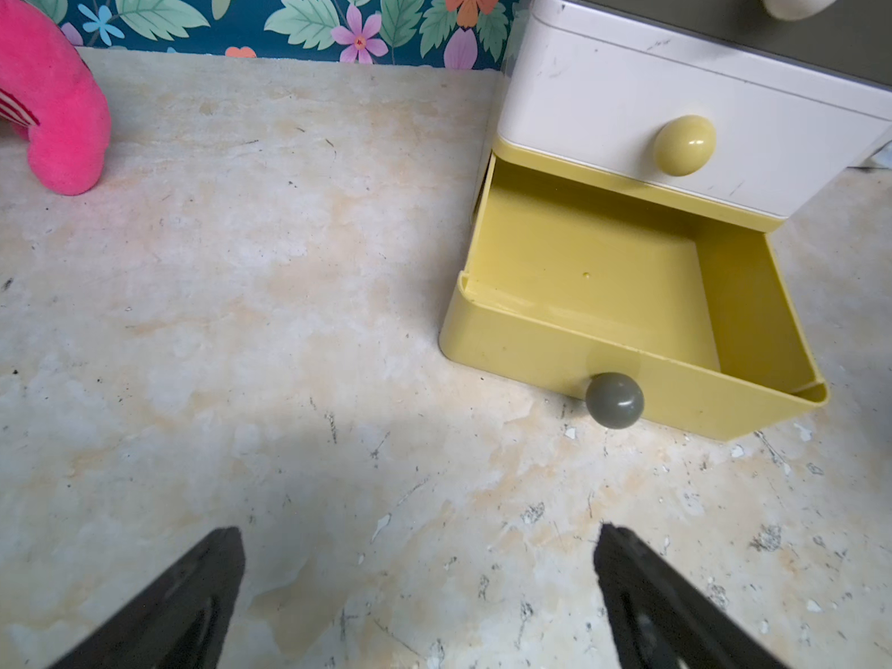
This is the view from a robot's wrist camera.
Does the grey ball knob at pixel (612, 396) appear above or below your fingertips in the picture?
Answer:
above
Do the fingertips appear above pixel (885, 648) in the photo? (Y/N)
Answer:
Y
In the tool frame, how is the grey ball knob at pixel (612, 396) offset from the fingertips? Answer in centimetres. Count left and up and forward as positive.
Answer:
-9.8, -3.0, 10.1
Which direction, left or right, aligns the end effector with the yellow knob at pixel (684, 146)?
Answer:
right
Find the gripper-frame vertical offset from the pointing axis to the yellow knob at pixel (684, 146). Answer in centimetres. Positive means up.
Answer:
8.0
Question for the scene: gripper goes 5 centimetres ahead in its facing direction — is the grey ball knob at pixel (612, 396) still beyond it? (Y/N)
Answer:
Y
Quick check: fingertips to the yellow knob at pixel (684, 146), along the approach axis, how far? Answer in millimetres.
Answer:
158
